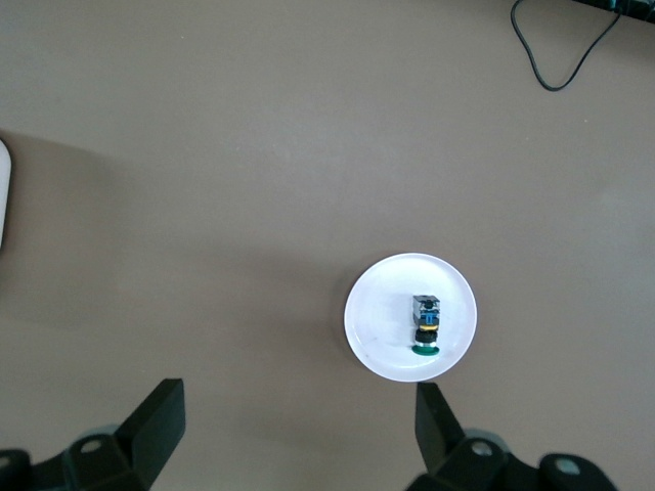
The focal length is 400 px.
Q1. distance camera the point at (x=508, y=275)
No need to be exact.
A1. From where the picture was taken, the point at (x=508, y=275) is about 22 inches away.

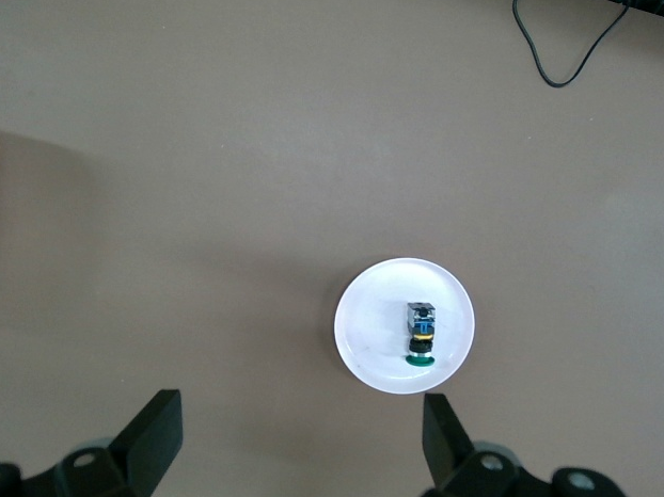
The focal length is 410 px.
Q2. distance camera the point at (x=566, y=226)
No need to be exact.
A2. From where the picture was taken, the point at (x=566, y=226) is about 22 inches away.

